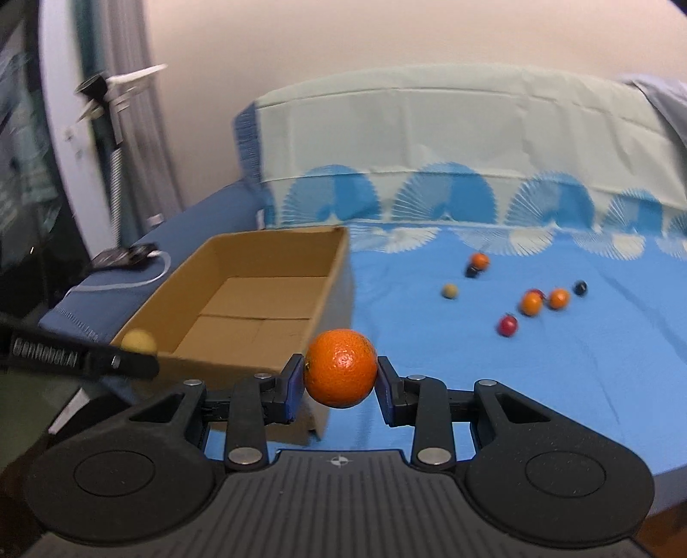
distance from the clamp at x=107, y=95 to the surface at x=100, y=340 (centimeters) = 74.0
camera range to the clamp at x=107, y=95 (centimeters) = 60.9
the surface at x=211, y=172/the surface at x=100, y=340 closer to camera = surface at x=100, y=340
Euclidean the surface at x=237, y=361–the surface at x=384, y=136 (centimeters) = 62.3
